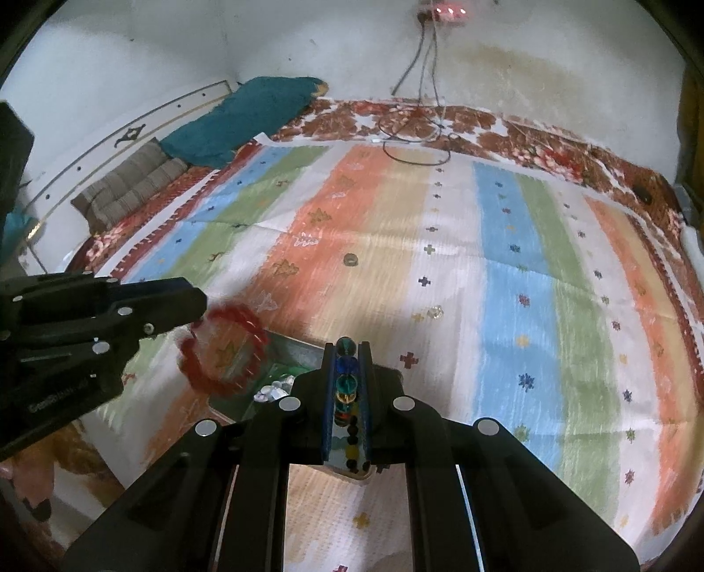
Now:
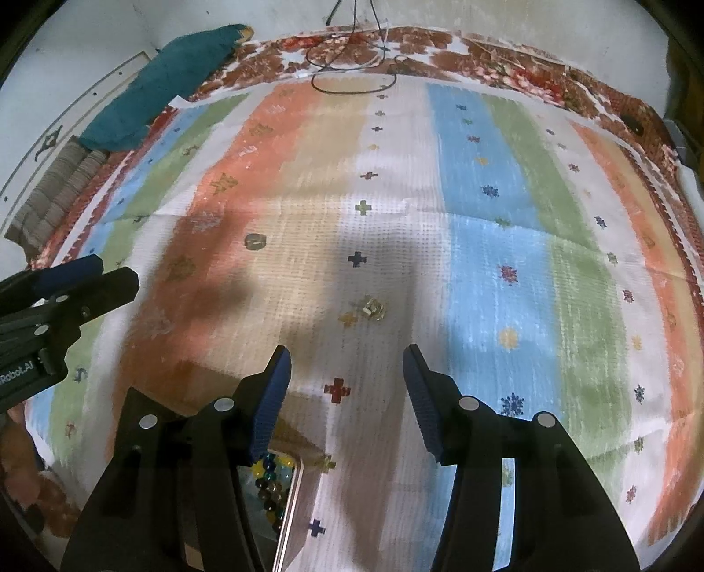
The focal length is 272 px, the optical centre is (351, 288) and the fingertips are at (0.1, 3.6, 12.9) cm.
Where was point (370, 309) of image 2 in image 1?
[433, 313]
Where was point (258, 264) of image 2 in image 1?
[353, 276]
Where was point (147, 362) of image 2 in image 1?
[250, 327]
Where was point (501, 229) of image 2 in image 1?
[520, 272]
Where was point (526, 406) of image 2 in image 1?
[536, 384]
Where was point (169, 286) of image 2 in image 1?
[274, 279]
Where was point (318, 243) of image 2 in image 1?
[397, 269]
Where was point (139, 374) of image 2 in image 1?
[238, 336]
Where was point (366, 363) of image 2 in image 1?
[430, 345]
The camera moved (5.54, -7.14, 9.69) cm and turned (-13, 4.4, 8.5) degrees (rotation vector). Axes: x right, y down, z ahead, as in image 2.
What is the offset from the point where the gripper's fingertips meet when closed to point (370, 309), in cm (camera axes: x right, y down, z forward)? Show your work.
In image 1: (433, 313)
Lens distortion: small
Corrected for the turn = (433, 313) rotated by (13, -4.4, -8.5) degrees = (410, 241)
Parallax in y = 241 - 309 = -68 px
Pixels from centre = 241 - 288 = -47 px
Depth = (focal length * move down - pixels from centre * move ahead) / parallax = (272 * (-7.14) - (-47) * 9.69) / (-68) = (-1942.08 - (-455.43)) / (-68) = -1486.65 / (-68) = 21.9 cm
Right of the camera = (x - centre x) * depth / focal length = (370 - 351) * 21.9 / 272 = 1.5 cm
Down from the camera = (y - centre y) * depth / focal length = (309 - 288) * 21.9 / 272 = 1.7 cm
Offset = (right, down, depth) - fingertips = (1.5, 1.7, 21.9) - (0.1, 3.6, 12.9) = (1.4, -1.9, 9.0) cm
Between the fingers? no
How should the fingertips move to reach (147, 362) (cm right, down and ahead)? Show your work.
In image 1: (250, 327)
Lens distortion: too large to triangulate
Estimated depth ~ 20.0 cm
Right of the camera ~ -19.7 cm
Down from the camera ~ 7.2 cm
Offset = (right, down, depth) - fingertips = (-19.7, 7.2, 20.0) - (0.1, 3.6, 12.9) = (-19.8, 3.6, 7.1) cm
Between the fingers? no
